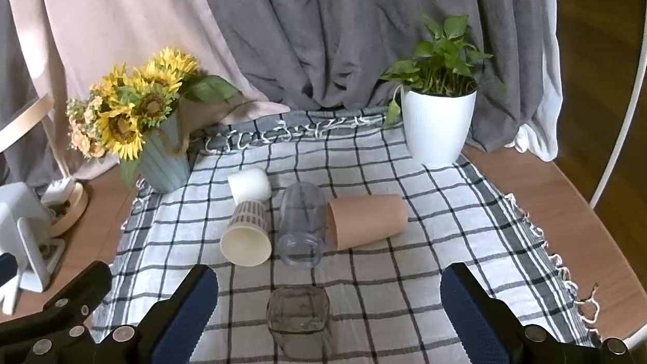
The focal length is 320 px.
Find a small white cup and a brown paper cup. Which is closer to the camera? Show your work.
Small white cup: at (249, 183), depth ≈ 51.7 cm
Brown paper cup: at (366, 220), depth ≈ 42.8 cm
Compare the depths: 42.8 < 51.7
Closer to the camera: brown paper cup
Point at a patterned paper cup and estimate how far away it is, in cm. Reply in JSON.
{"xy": [247, 233], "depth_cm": 42.1}
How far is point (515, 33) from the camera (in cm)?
43.9
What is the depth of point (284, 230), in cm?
42.6
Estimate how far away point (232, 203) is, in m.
0.565
